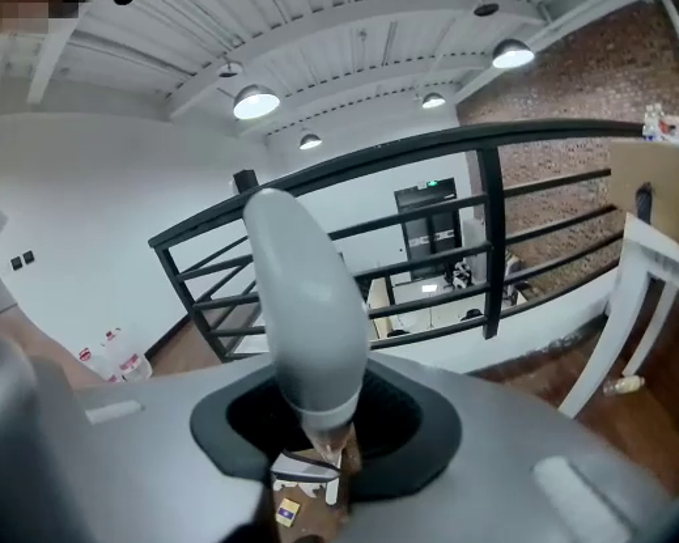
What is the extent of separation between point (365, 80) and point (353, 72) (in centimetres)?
28.6

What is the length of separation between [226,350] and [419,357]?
1.061 m

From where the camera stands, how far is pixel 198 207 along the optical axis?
239.0 cm

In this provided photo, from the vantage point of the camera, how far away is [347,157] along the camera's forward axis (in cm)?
52.5

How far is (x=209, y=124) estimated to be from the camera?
253.8 cm

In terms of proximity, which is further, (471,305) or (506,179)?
(471,305)

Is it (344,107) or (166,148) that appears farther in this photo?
(344,107)

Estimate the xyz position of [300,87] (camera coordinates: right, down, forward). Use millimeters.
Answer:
(-723, -3500, 2789)

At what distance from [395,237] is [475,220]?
2441 mm

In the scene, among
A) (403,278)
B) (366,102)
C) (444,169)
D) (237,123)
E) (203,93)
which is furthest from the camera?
(403,278)

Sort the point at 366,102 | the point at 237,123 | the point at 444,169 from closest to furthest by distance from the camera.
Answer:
the point at 237,123 < the point at 366,102 < the point at 444,169

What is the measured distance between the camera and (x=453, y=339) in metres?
0.866

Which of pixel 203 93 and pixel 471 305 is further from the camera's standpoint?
pixel 471 305

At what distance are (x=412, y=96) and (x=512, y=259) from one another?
4951 mm

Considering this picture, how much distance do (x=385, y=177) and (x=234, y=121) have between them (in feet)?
13.509

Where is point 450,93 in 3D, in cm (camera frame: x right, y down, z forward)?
(316.2, -479.3, 378.4)

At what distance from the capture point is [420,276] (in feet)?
20.817

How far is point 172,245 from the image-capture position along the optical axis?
740 millimetres

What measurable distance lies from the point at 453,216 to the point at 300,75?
220.57 inches

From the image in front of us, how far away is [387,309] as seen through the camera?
0.777m

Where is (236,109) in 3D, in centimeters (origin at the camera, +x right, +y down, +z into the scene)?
(-104.6, -162.9, 146.1)

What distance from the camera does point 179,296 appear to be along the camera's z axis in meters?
0.858

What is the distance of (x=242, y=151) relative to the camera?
3.553 meters
